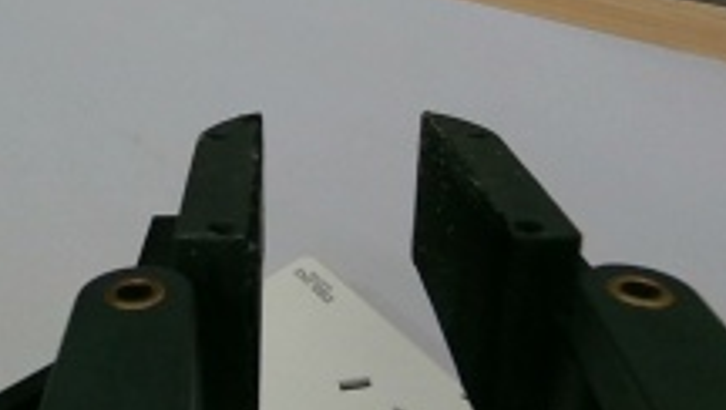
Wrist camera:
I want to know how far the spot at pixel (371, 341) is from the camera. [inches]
about 7.6 in
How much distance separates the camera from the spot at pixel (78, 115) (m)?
about 0.298 m
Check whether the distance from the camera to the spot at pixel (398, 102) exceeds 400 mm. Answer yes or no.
no
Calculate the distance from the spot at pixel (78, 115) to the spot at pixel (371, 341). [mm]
about 177 mm
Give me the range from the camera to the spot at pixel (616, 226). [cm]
about 26.2 cm
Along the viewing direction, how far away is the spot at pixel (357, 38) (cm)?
about 34.8 cm
